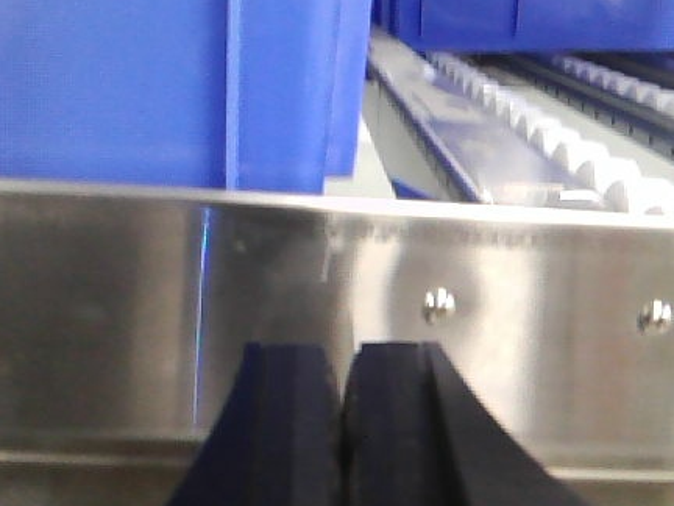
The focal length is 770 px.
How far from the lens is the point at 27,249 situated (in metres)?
0.207

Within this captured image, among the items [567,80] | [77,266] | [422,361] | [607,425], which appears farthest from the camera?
[567,80]

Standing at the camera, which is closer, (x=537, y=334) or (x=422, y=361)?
(x=422, y=361)

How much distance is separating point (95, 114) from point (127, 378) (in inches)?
2.89

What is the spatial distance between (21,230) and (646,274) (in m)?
0.171

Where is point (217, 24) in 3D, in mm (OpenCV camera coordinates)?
(-32, -62, 204)

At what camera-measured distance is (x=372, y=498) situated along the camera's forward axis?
8.3cm

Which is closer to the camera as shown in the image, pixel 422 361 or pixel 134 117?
pixel 422 361

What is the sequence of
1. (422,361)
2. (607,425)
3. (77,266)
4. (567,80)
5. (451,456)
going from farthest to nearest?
(567,80) → (607,425) → (77,266) → (422,361) → (451,456)

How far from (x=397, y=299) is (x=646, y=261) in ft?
0.228

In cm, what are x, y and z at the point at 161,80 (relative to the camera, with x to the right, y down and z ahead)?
(-4.9, -4.8, 21.2)

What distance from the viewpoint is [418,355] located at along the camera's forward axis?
10.7cm

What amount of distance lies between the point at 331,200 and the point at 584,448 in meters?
0.104

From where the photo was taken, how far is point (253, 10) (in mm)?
206

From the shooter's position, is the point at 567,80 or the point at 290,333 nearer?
the point at 290,333

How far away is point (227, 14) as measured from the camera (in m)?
0.204

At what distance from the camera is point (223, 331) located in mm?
216

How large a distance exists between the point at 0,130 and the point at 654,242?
184 mm

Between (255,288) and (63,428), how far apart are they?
2.59 inches

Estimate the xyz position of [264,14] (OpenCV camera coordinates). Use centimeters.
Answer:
(-2.0, -6.6, 20.9)

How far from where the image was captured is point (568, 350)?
8.77 inches

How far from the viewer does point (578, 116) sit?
645 mm

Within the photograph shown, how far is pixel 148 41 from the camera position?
0.204 meters
